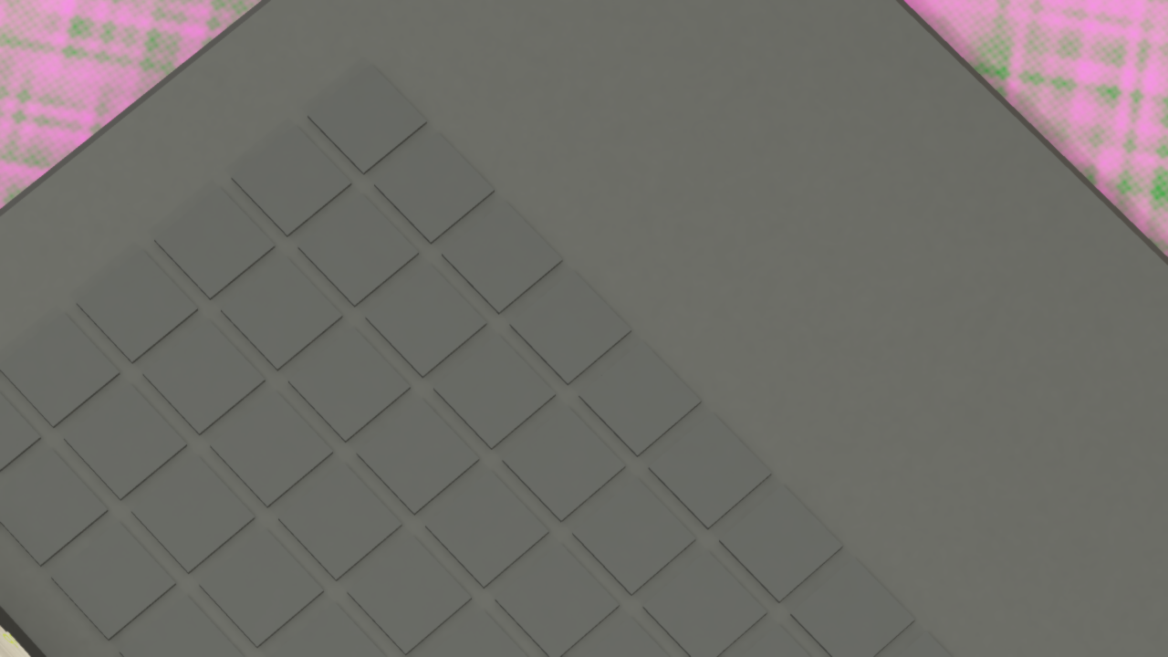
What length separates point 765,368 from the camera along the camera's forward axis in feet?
2.844

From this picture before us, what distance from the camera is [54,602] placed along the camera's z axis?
2.779ft

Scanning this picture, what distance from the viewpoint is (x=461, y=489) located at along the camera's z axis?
857 millimetres

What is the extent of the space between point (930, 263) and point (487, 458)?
3.61 inches

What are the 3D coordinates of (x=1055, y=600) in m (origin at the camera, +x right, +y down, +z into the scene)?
(0.086, 0.050, 0.851)

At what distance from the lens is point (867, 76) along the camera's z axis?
0.889m

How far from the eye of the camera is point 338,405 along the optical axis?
0.861 meters

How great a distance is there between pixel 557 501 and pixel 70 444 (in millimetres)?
90

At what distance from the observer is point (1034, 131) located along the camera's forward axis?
34.91 inches

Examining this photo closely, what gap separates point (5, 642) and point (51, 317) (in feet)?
0.227

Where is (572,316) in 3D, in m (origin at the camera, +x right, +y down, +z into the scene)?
(-0.002, -0.002, 0.869)

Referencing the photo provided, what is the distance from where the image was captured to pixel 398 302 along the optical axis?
869mm

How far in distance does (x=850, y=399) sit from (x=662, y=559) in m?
0.048

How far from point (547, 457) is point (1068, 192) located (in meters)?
0.112

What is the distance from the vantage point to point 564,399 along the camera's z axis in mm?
864

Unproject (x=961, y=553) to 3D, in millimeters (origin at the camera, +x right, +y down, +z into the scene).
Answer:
(69, 41, 854)

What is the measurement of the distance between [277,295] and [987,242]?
13.3 cm

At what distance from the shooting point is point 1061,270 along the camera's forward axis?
875mm
